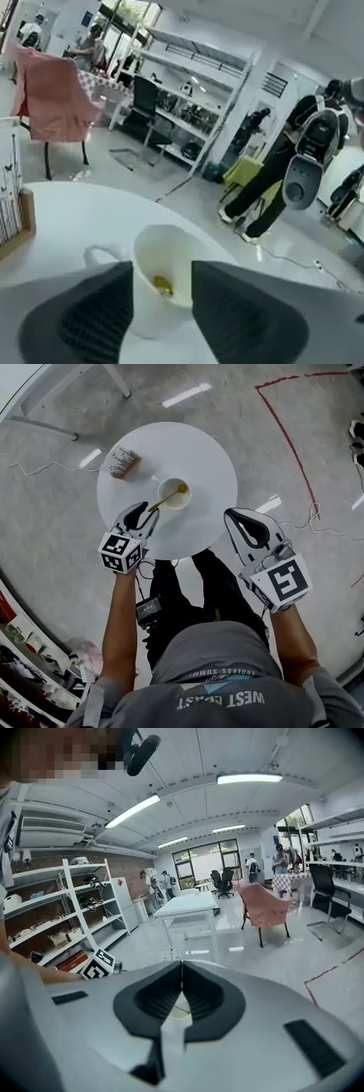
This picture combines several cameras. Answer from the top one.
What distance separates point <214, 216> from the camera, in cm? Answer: Around 203.8 centimeters
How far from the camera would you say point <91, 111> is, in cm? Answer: Around 129.7 centimeters
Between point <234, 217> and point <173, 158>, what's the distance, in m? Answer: Around 1.500 meters
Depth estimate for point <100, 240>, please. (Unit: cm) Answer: Around 26.2 centimeters
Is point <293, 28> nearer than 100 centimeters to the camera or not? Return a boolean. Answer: False
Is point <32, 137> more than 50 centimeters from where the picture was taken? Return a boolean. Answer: True
